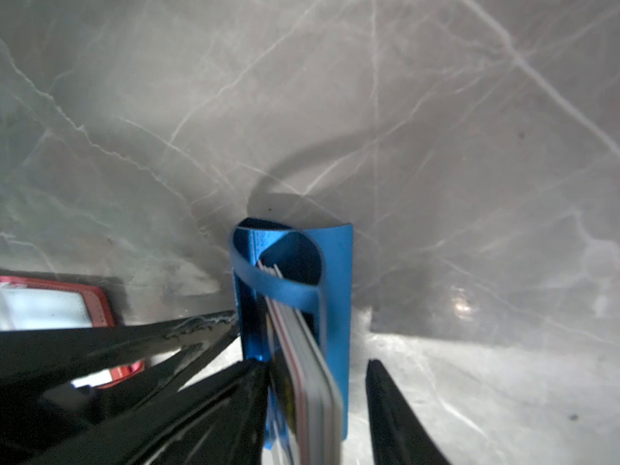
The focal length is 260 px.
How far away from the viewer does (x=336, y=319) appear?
108 millimetres

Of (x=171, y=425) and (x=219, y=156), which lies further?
(x=219, y=156)

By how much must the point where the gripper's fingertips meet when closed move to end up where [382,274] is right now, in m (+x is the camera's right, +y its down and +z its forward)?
(0.028, -0.033, 0.008)

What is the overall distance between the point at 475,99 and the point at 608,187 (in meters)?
0.048

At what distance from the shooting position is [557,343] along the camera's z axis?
9.6cm

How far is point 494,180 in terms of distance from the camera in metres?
0.086

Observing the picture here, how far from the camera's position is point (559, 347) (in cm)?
9.6

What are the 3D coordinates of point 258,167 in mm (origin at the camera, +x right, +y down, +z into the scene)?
(-20, -24, 104)

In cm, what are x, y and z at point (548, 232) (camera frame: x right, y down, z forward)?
(7.9, 0.0, 8.6)

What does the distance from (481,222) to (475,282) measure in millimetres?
21

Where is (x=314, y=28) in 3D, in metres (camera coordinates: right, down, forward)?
(0.001, -0.063, 0.085)

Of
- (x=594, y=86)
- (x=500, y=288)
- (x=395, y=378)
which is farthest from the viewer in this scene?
(x=395, y=378)

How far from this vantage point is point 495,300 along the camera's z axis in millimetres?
96

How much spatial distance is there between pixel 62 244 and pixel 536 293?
8.80 inches

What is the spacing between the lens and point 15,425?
0.084 metres

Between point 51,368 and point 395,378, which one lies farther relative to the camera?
point 395,378

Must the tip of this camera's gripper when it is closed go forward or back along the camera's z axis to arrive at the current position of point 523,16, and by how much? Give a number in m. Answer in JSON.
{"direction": "back", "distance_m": 0.024}

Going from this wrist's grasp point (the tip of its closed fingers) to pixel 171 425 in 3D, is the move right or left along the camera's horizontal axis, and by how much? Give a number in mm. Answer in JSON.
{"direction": "left", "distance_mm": 41}

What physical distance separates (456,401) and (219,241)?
0.398 feet

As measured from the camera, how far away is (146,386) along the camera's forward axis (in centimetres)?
10.2

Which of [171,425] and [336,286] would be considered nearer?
[171,425]

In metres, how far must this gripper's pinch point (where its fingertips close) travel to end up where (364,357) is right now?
0.032

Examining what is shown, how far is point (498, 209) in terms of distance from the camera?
0.288 ft

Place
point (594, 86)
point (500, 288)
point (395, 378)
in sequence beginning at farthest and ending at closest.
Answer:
point (395, 378), point (500, 288), point (594, 86)

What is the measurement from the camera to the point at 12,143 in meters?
0.131

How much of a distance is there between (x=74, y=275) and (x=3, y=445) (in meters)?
0.088

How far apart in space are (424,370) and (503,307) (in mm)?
40
